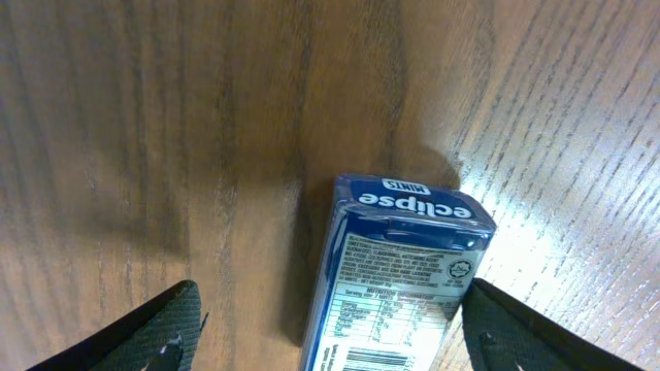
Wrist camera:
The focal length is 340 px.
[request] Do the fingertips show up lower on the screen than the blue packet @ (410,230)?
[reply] Yes.
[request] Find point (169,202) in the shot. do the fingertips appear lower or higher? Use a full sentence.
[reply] The fingertips are lower in the shot.
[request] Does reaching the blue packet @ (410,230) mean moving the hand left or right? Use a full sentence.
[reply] The side of the gripper that the blue packet is on is the right.
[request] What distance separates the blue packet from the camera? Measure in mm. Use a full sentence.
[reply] In camera coordinates, the blue packet has a depth of 76 millimeters.
